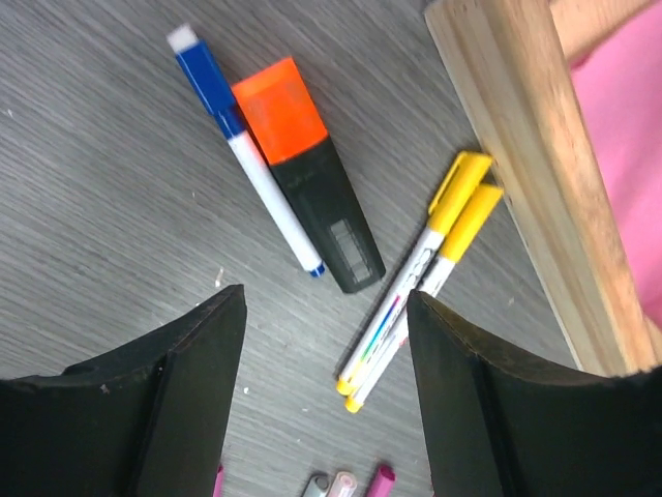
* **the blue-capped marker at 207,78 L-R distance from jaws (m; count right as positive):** -0.043
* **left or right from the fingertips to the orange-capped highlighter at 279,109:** left
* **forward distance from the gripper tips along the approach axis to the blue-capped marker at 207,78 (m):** 0.058
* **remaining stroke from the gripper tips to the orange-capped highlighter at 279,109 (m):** 0.055
